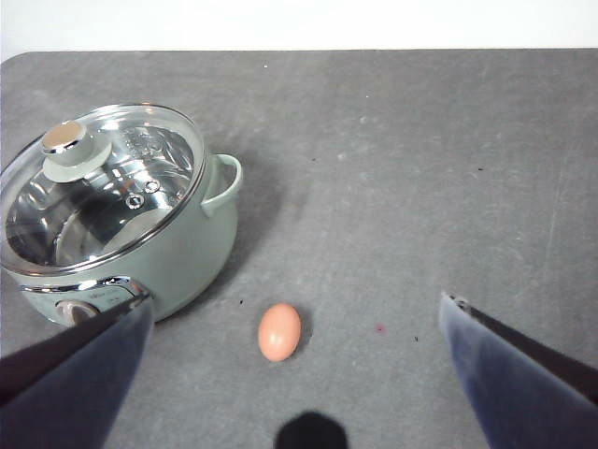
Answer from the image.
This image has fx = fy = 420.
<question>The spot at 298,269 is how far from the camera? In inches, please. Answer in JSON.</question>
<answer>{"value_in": 19.5}</answer>
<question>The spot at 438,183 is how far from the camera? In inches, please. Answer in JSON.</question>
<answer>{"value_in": 21.3}</answer>
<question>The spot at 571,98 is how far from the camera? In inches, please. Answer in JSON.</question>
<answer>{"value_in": 23.5}</answer>
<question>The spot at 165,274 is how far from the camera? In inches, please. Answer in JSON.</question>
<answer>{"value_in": 16.3}</answer>
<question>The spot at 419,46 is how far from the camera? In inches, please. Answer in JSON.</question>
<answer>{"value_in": 28.5}</answer>
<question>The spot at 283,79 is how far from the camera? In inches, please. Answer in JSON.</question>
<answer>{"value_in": 29.0}</answer>
